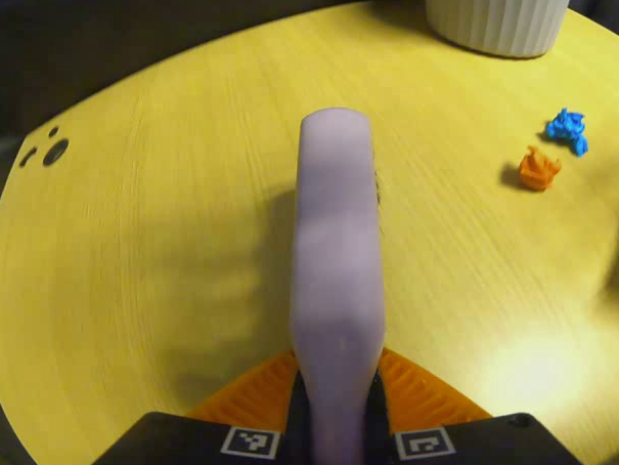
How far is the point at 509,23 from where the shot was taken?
0.218m

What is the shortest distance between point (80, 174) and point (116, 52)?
20.4cm

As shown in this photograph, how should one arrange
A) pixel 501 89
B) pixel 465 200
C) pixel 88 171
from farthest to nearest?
pixel 88 171
pixel 501 89
pixel 465 200

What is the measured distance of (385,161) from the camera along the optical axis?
22.4 centimetres

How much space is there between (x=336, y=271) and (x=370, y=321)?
0.91 inches

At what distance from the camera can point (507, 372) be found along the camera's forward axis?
142 millimetres

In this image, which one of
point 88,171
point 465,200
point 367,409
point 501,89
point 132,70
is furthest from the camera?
point 132,70

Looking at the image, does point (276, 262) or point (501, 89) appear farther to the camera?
point (501, 89)

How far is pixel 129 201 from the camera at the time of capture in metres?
0.254

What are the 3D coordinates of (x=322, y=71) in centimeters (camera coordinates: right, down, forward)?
(1.1, -18.3, 29.1)

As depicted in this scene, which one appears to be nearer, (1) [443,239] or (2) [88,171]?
(1) [443,239]

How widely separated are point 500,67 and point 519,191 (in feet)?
0.593

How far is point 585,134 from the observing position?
198 millimetres

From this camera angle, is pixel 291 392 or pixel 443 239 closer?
pixel 291 392

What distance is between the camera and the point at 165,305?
0.202 meters

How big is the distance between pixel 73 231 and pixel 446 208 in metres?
0.318

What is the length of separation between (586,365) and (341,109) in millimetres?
219

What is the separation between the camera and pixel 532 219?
17.9cm

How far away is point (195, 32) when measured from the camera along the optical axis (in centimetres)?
34.7

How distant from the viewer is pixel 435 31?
299 millimetres

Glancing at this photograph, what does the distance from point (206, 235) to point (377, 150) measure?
142 millimetres

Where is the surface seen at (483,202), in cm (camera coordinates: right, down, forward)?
(11.4, -2.1, 19.3)

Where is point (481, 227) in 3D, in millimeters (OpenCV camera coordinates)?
(108, -1, 186)
